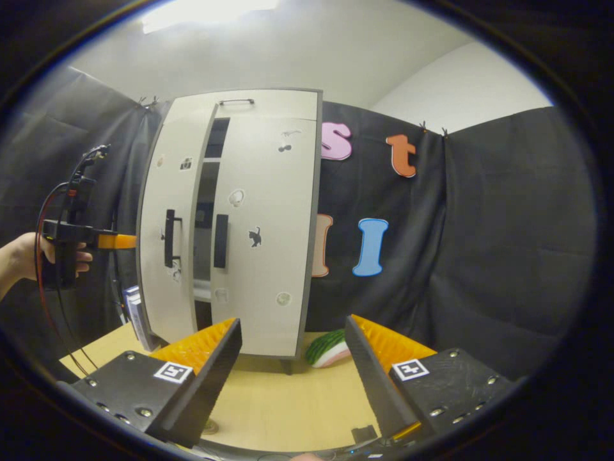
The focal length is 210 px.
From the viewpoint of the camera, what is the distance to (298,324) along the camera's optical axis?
1.623ft

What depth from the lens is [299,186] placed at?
1.585 feet

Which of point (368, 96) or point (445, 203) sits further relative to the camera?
point (368, 96)

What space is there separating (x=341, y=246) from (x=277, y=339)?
0.548m

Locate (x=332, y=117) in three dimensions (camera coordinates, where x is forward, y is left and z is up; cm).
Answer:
(85.0, -13.2, 61.8)

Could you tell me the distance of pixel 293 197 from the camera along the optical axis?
482mm

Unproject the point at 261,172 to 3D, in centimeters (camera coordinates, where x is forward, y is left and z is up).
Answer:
(47.4, 11.0, 16.1)

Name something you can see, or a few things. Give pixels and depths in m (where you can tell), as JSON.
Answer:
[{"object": "table", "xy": [284, 397]}, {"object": "cabinet", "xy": [230, 225], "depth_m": 0.470}]

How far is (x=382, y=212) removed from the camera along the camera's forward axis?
93.1 cm

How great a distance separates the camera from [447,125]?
93.1cm

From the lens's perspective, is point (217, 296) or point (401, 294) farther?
point (401, 294)

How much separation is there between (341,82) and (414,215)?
1.719 meters

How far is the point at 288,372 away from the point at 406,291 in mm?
765

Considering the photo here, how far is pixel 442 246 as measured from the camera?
3.169 ft

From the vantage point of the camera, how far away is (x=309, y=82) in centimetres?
157.2

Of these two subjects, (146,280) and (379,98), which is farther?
(379,98)

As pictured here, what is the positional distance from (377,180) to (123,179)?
4.167ft

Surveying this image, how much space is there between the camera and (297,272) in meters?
0.490
